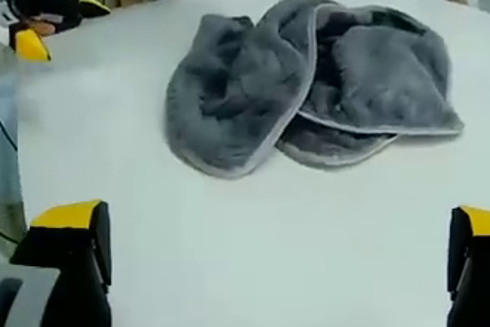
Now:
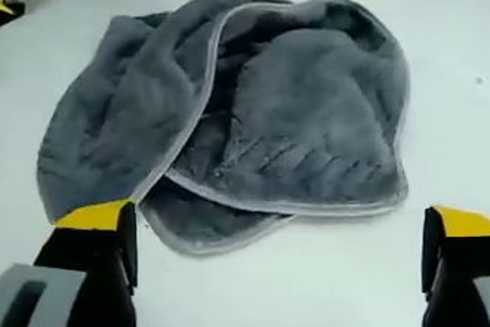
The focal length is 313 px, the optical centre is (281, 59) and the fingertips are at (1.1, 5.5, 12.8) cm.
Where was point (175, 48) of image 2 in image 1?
[278, 31]
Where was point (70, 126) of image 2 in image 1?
[187, 93]
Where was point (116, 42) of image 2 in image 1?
[213, 33]
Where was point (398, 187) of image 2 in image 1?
[456, 121]
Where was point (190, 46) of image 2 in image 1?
[291, 30]
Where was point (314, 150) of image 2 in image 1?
[399, 93]
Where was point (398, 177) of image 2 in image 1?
[454, 115]
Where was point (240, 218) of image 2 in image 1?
[360, 139]
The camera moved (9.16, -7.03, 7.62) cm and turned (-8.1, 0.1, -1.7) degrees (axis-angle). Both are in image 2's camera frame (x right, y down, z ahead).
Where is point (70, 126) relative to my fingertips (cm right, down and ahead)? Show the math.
Match in image 1: (187, 93)
Lens distortion: too large to triangulate
Estimated depth ≈ 21.8 cm
Right of the camera ≈ -17.9 cm
Down from the camera ≈ 5.7 cm
From the fingertips = (right, down, depth) - fingertips = (-17.9, 5.7, 21.8) - (1.1, 5.5, 12.8) = (-19.0, 0.2, 9.0) cm
Between the fingers? no
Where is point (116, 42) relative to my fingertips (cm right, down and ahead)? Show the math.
Match in image 1: (213, 33)
Lens distortion: too large to triangulate
Estimated depth ≈ 29.3 cm
Right of the camera ≈ -17.1 cm
Down from the camera ≈ -1.8 cm
From the fingertips = (right, down, depth) - fingertips = (-17.1, -1.8, 29.3) - (1.1, 5.5, 12.8) = (-18.2, -7.3, 16.5) cm
Between the fingers? no
